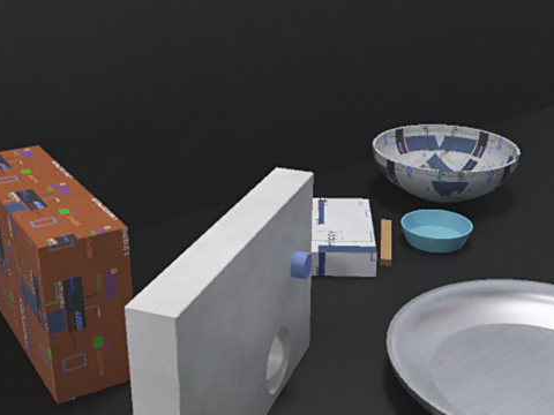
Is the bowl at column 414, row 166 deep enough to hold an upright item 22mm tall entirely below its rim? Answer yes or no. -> Yes
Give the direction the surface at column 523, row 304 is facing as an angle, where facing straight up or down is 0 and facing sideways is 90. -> 28 deg
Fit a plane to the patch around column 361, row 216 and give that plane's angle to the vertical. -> 90 deg
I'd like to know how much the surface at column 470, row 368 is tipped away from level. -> 0 deg
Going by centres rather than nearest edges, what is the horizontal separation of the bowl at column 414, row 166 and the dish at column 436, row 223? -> 113mm
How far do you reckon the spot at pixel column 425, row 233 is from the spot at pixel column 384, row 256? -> 65mm
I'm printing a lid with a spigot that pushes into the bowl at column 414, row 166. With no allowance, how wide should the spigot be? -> 135mm
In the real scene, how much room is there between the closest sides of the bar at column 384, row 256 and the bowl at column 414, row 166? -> 43mm
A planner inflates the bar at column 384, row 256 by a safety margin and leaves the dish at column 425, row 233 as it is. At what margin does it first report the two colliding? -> 10mm
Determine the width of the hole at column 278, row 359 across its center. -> 40mm
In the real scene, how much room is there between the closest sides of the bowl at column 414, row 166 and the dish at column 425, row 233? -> 22mm
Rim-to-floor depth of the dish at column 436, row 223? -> 13mm
